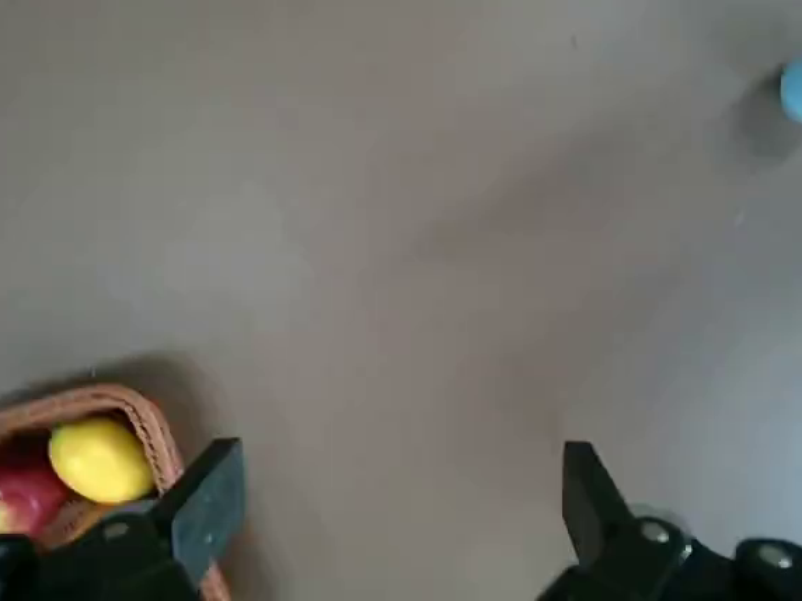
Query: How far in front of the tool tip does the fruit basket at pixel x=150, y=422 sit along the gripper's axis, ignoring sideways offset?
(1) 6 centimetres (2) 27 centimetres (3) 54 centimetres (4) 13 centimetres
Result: 2
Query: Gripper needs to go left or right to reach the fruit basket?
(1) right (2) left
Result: 2
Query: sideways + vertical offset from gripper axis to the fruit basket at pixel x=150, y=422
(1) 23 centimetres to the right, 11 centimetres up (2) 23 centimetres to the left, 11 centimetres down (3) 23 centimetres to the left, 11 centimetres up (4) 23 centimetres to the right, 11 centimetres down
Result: 2
